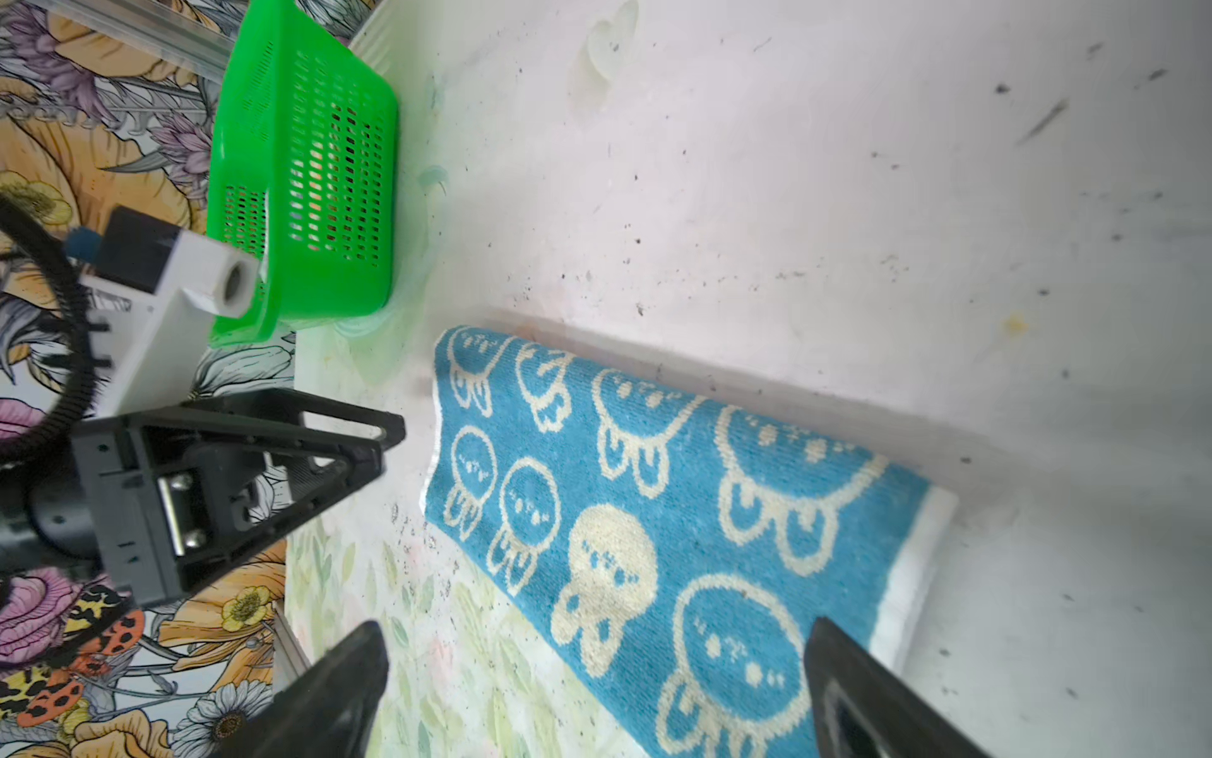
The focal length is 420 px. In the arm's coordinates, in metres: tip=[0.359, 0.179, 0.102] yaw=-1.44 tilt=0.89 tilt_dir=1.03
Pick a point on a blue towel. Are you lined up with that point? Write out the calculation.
Blue towel: at (671, 525)
Where the gripper would land if lowered straight down: (739, 559)
Offset right in the image ≈ -0.028 m
Offset up in the image ≈ 0.007 m
Image right, in the arm's axes = (cos(yaw), sin(yaw)) = (cos(-1.44), sin(-1.44)) = (0.130, -0.991)
Image up, in the arm's axes = (-sin(yaw), cos(yaw)) = (0.991, 0.130)
Move = offset right × image right + offset up × image up = -0.028 × (0.130, -0.991) + 0.007 × (0.991, 0.130) = (0.003, 0.029) m
New position = tip + move = (0.359, 0.179) + (0.003, 0.029) = (0.362, 0.208) m
Distance to move = √(0.003² + 0.029²) = 0.029 m
Lined up (within 0.02 m)? 0.029 ≥ 0.02, so no
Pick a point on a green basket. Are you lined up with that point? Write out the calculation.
Green basket: at (308, 112)
Where the gripper would land if lowered straight down: (739, 559)
Offset right in the image ≈ -0.294 m
Offset up in the image ≈ 0.259 m
Image right, in the arm's axes = (cos(yaw), sin(yaw)) = (cos(-1.44), sin(-1.44)) = (0.130, -0.991)
Image up, in the arm's axes = (-sin(yaw), cos(yaw)) = (0.991, 0.130)
Move = offset right × image right + offset up × image up = -0.294 × (0.130, -0.991) + 0.259 × (0.991, 0.130) = (0.218, 0.325) m
New position = tip + move = (0.359, 0.179) + (0.218, 0.325) = (0.577, 0.504) m
Distance to move = √(0.218² + 0.325²) = 0.391 m
Lined up (within 0.02 m)? 0.391 ≥ 0.02, so no
